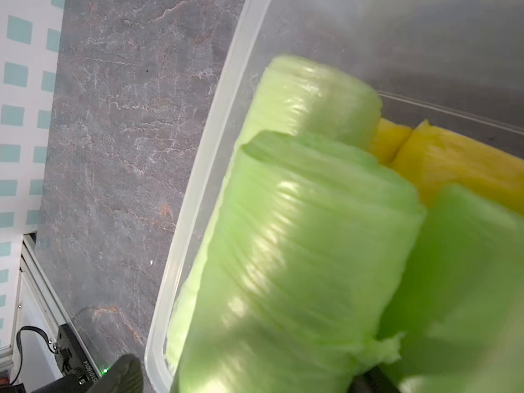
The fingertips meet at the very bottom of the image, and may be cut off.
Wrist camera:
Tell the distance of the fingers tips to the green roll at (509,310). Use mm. 75 mm
